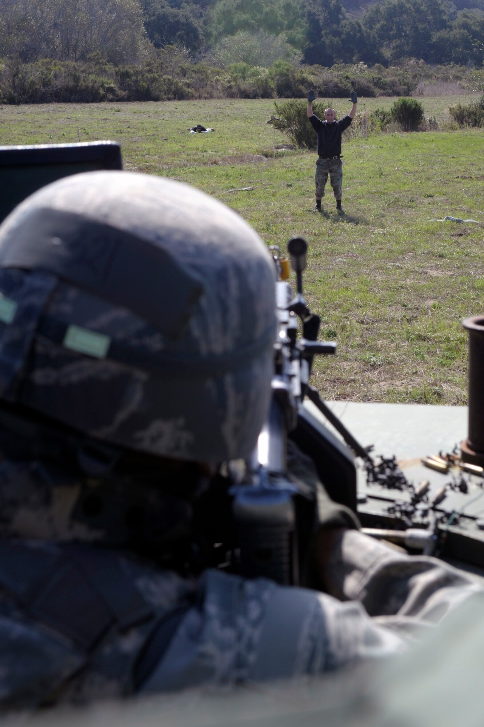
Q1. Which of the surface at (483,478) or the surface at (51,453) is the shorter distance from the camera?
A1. The surface at (51,453), it seems.

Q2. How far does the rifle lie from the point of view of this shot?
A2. Looks like 48.4 in.

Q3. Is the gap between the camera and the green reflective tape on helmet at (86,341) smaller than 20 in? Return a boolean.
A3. False

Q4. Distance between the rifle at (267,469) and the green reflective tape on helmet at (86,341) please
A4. That's roughly 9.5 in.

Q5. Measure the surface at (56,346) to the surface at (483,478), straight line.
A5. 25.1 in

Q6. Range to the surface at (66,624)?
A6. It's 44.3 in away.

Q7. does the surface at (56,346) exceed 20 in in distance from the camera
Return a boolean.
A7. True

